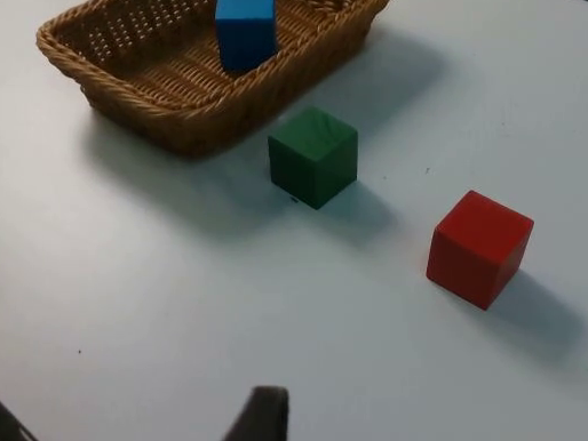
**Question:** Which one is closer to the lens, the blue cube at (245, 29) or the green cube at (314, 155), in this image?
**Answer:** The green cube.

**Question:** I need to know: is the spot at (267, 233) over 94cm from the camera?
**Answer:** No.

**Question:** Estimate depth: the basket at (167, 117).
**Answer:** Approx. 51.4cm.

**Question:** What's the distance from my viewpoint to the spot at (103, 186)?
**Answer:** Approx. 56.4cm.

